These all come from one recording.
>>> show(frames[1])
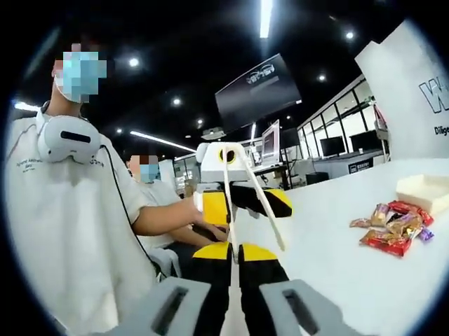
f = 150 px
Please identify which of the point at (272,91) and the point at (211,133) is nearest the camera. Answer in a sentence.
Of the point at (272,91) and the point at (211,133), the lower depth value goes to the point at (272,91).
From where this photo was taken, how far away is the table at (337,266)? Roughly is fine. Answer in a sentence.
From the lens, the table at (337,266) is about 12 centimetres away.
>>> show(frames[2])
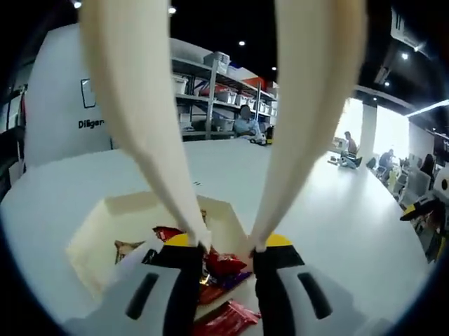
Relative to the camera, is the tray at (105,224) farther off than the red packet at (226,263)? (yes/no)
yes
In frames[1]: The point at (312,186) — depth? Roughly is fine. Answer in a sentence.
The picture puts the point at (312,186) at a depth of 61 centimetres.
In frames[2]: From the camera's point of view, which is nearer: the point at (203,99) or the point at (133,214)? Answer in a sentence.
Measured from the camera, the closer of the point at (203,99) and the point at (133,214) is the point at (133,214).
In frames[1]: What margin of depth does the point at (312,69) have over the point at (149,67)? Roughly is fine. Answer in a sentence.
The point at (312,69) is farther from the camera than the point at (149,67) by 63 centimetres.
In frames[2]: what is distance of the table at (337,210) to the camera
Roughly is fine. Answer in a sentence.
From the lens, the table at (337,210) is about 26 centimetres away.
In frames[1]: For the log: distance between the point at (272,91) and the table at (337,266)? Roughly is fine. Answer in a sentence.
From the point at (272,91) to the table at (337,266) it is 85 centimetres.
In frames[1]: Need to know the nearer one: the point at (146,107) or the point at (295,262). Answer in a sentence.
In the comparison between the point at (146,107) and the point at (295,262), the closer to the camera is the point at (295,262).
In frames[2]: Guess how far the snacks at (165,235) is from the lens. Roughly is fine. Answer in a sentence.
The camera's distance to the snacks at (165,235) comes out to 14 centimetres.
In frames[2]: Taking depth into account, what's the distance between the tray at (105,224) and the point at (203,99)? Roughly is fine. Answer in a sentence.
The direct distance between the tray at (105,224) and the point at (203,99) works out to 228 centimetres.
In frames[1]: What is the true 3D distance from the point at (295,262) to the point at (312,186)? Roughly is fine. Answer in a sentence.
A string stretched from the point at (295,262) to the point at (312,186) would measure 53 centimetres.
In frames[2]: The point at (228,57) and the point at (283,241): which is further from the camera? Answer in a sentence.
Out of the point at (228,57) and the point at (283,241), the one further from the camera is the point at (228,57).
